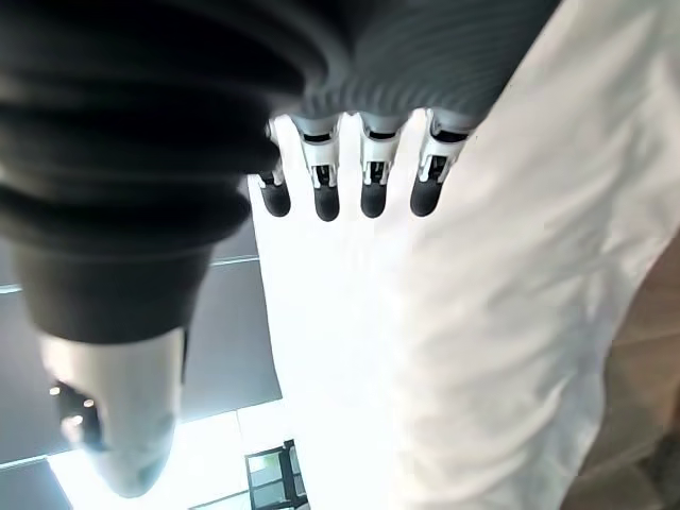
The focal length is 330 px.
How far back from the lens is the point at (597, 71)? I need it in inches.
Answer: Looks like 6.8 inches.
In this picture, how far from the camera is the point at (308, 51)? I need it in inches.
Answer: It's about 2.5 inches away.
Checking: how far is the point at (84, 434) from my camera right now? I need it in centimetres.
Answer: Estimated at 7.8 centimetres.
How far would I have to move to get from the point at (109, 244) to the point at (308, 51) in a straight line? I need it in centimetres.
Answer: I'd say 5.2 centimetres.
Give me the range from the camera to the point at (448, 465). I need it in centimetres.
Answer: The camera is 27.0 centimetres from the point at (448, 465).
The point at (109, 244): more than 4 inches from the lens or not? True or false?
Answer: false
